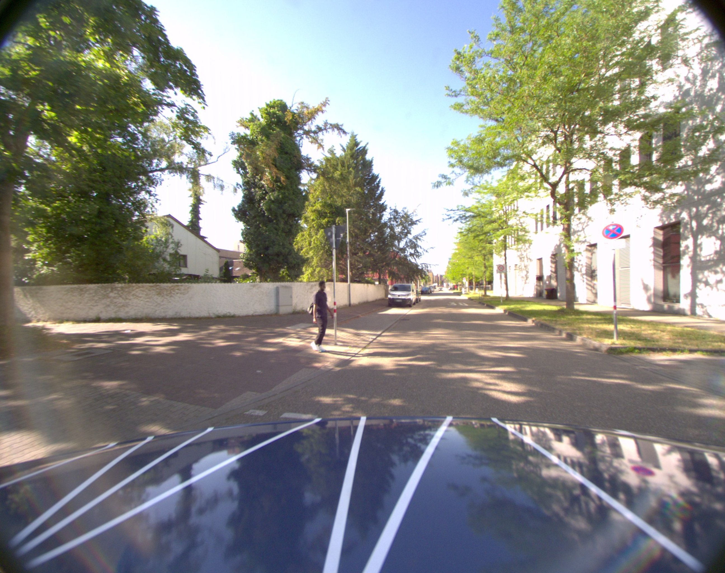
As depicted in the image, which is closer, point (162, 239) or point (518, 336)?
point (518, 336)

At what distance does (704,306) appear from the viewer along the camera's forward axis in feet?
33.8

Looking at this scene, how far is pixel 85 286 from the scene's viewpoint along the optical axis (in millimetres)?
12586

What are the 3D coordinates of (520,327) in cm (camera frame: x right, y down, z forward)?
(649, 156, 1052)

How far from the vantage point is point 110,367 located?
5241 mm

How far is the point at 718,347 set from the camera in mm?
6065

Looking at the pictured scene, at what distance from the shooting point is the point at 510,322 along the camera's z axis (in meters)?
11.8

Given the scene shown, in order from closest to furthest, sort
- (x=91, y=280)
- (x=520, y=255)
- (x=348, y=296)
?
(x=91, y=280), (x=348, y=296), (x=520, y=255)

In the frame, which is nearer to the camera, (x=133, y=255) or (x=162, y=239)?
(x=133, y=255)

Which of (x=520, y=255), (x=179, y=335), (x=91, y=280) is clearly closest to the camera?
(x=179, y=335)

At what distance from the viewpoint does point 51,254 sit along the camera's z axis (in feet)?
35.2

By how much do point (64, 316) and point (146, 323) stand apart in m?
3.57

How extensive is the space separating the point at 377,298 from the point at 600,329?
16.7 m

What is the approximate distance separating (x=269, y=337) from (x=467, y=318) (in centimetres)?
983

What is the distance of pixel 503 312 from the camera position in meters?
15.3

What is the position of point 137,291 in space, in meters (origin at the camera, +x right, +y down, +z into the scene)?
(-9.48, 0.09, 10.67)

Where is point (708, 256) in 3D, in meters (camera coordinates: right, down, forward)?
(13.65, -1.30, 10.09)

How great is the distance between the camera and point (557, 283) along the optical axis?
23.6 meters

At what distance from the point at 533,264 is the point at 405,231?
15.1 meters

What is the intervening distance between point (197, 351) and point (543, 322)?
12.2 meters

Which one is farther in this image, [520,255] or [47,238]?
[520,255]

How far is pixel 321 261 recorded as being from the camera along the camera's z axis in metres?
20.8

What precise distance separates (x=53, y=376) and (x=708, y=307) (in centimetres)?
2026
